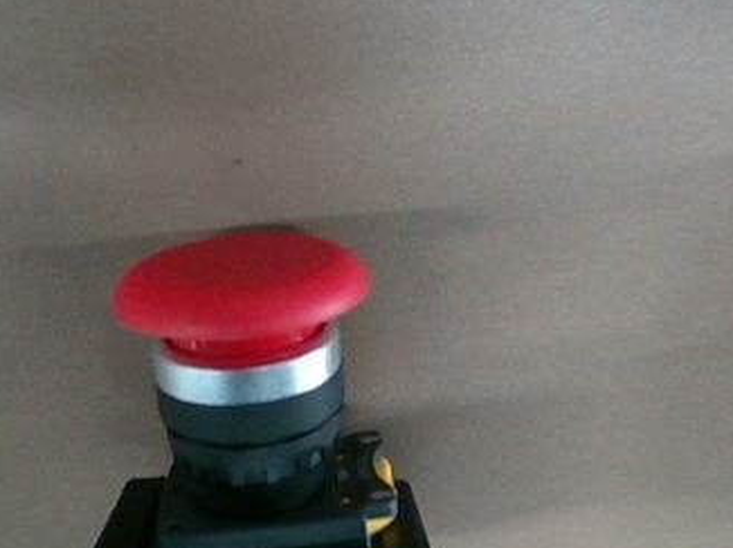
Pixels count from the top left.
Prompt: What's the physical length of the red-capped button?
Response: It measures roughly 3.8 centimetres.

